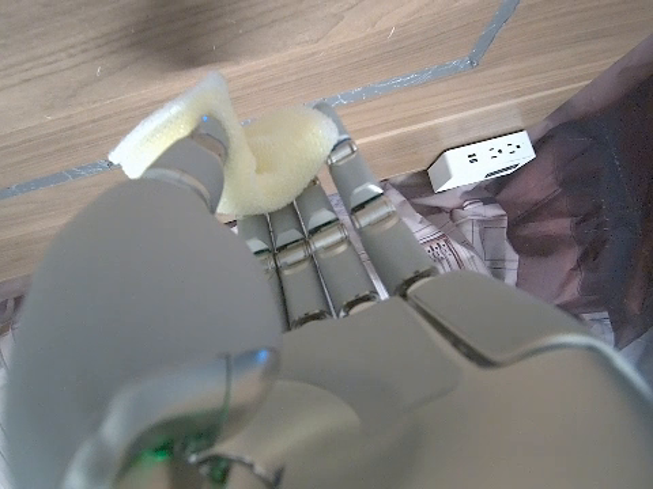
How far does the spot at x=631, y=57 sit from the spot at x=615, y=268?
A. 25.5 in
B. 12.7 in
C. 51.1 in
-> B.
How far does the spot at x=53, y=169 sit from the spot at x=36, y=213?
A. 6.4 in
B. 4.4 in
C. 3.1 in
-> B.
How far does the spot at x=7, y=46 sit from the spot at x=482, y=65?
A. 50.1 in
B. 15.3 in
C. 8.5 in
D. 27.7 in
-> B.
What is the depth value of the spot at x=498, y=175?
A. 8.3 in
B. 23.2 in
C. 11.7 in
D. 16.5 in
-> B.
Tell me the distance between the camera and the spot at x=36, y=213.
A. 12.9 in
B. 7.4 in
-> A.
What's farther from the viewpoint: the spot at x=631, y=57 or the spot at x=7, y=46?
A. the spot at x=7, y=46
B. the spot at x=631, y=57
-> B.
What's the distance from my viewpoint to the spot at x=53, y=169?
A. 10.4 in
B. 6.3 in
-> A.
